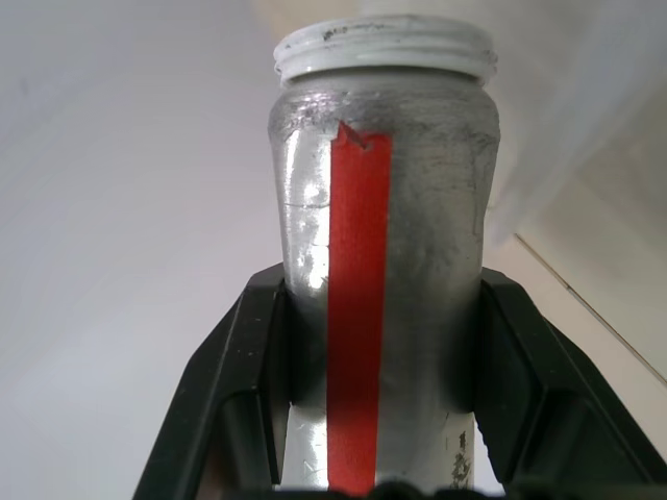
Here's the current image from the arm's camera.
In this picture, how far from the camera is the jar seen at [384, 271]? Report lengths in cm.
6.6 cm

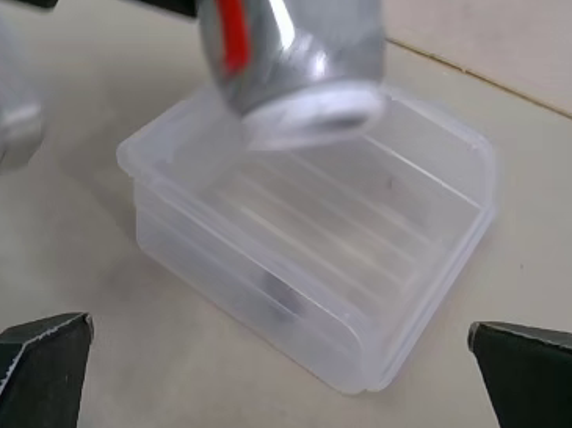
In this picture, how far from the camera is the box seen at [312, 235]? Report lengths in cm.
23.9 cm

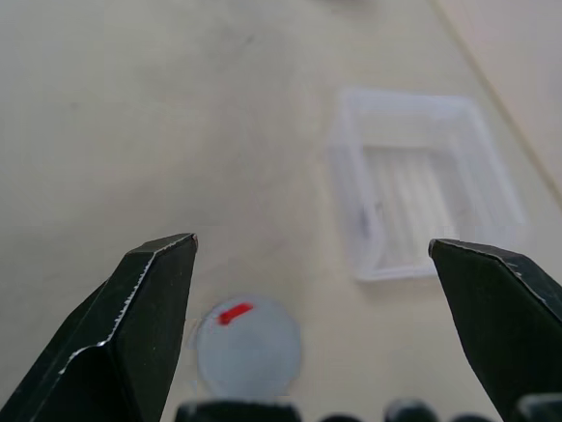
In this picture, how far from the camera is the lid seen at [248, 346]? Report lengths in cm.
17.7 cm

